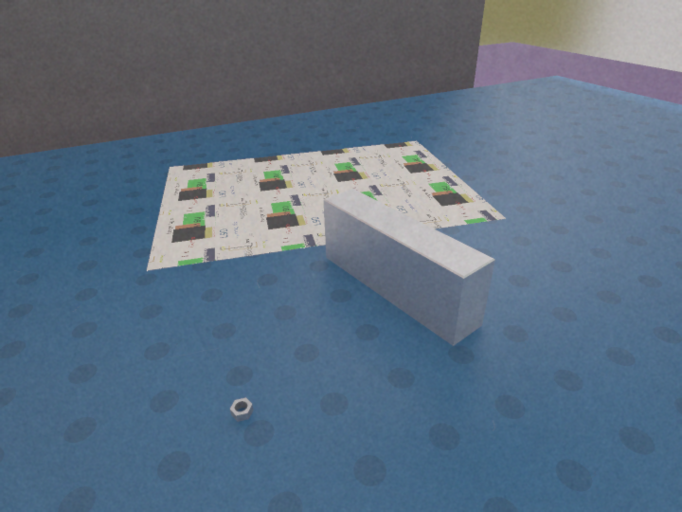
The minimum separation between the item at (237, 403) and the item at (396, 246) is 11 cm.
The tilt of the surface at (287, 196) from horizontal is 0 deg.
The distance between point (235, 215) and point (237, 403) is 21 cm.
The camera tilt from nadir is 57 deg.
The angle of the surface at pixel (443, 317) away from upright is 0 deg.
